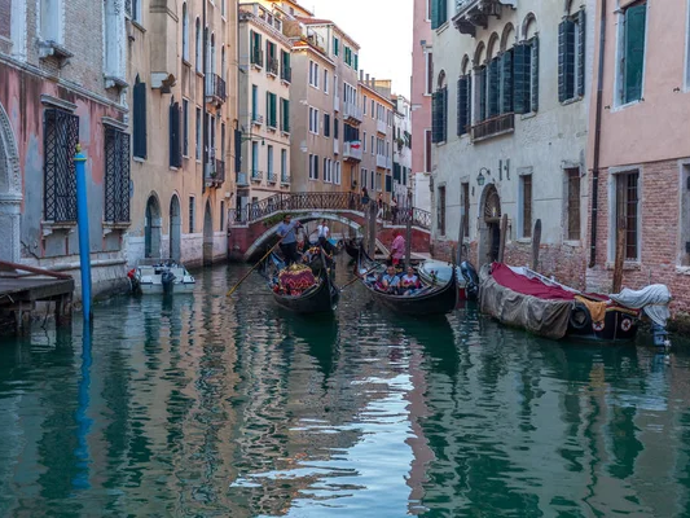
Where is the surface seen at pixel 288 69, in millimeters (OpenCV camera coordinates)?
(-2100, -6990, 37929)

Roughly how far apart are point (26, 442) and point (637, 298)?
24.1 feet

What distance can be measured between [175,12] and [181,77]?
1973mm

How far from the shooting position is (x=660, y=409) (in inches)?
331

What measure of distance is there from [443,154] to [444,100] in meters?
1.22

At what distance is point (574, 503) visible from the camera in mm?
5740

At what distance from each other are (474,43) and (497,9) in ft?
6.32

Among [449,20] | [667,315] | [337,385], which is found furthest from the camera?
[449,20]

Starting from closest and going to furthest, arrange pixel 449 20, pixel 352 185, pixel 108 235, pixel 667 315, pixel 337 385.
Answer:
pixel 337 385 → pixel 667 315 → pixel 108 235 → pixel 449 20 → pixel 352 185

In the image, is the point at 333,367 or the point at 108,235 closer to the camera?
the point at 333,367

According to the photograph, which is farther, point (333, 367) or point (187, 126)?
point (187, 126)

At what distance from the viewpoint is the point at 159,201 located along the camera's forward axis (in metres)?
22.0

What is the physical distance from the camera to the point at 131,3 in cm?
1922

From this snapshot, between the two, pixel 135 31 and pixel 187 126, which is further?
pixel 187 126

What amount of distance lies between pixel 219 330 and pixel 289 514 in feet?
28.6

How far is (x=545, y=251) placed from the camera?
16.8 metres

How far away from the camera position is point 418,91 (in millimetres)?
30713

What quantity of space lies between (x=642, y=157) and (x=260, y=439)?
7829 millimetres

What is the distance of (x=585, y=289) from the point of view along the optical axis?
49.1ft

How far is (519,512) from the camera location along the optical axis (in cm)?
557

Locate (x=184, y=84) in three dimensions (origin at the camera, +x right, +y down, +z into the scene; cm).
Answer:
(-371, -403, 2378)

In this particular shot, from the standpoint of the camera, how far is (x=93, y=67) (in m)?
16.6

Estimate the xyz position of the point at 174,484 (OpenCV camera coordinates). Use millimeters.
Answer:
(-1002, 1325, 6031)
